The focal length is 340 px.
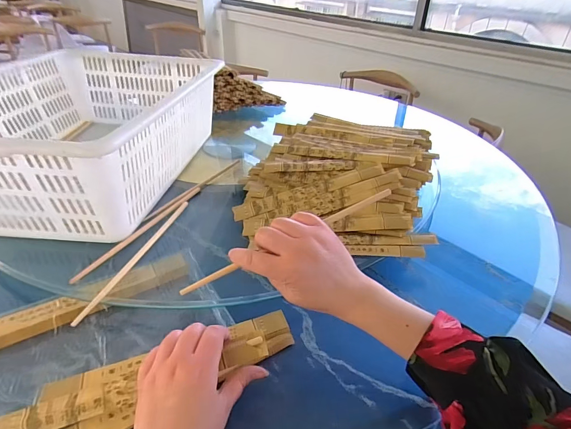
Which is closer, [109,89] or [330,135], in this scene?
[330,135]

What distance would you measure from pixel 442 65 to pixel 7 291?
65.34 inches

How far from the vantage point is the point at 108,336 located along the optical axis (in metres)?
0.432

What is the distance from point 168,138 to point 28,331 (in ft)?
1.069

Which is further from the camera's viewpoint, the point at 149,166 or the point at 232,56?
the point at 232,56

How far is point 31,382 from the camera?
0.389 metres

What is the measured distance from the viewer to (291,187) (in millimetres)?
576

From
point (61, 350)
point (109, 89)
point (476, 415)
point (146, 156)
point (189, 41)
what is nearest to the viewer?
point (476, 415)

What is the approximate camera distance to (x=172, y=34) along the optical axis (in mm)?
2185

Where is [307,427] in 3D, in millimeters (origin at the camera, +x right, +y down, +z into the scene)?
(25, 226, 363)

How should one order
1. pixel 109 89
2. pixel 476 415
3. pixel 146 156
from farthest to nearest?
pixel 109 89 > pixel 146 156 > pixel 476 415

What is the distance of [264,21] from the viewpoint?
1.996 metres

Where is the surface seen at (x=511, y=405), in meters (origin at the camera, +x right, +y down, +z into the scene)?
(0.195, 0.164, 0.280)

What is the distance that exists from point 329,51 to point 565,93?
1.104 m

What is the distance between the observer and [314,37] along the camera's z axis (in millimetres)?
1860

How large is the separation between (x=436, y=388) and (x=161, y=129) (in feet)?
1.671

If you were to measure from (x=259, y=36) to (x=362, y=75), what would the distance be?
0.853m

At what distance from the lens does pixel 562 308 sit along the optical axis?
83.0 centimetres

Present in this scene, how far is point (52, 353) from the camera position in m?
0.413

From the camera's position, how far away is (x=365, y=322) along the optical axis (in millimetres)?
348

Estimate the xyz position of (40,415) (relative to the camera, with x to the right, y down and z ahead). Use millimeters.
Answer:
(-229, 190, 347)

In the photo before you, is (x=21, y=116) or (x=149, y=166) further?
(x=21, y=116)

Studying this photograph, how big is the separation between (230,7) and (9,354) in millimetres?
2159
